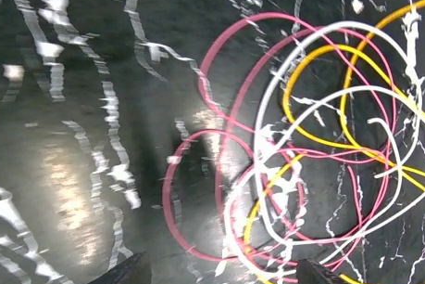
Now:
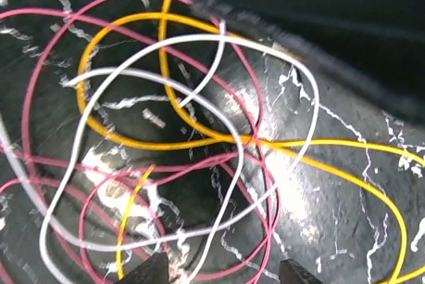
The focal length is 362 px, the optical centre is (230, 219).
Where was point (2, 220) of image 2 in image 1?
[178, 157]
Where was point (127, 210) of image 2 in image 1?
[273, 179]
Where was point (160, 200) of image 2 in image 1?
[298, 180]
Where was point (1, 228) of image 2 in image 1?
[174, 163]
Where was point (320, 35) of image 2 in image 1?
moved
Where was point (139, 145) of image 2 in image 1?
[306, 133]
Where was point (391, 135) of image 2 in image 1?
out of view
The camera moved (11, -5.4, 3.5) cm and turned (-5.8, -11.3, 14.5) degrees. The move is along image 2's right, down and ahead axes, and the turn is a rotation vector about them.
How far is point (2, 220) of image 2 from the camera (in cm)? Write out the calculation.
Same point in image 1: (178, 157)
Lens distortion: small
Corrected for the turn = (178, 157) rotated by (5.8, 11.3, -14.5) degrees = (230, 126)
Disparity in x = 230 - 2 = 228 px
Pixels from centre = 230 - 230 = 0 px
Depth = (focal length * move right - pixels from centre * move ahead) / disparity = (362 * 11 - 0 * 3.5) / 228 = (3982 - 0) / 228 = 3982 / 228 = 17.5 cm
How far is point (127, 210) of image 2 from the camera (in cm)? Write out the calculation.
Same point in image 1: (273, 179)
Lens distortion: small
Corrected for the turn = (273, 179) rotated by (5.8, 11.3, -14.5) degrees = (332, 120)
Disparity in x = 332 - 127 = 205 px
Pixels from centre = 332 - 230 = 102 px
Depth = (focal length * move right - pixels from centre * move ahead) / disparity = (362 * 11 - 102 * 3.5) / 205 = (3982 - 357) / 205 = 3625 / 205 = 17.7 cm
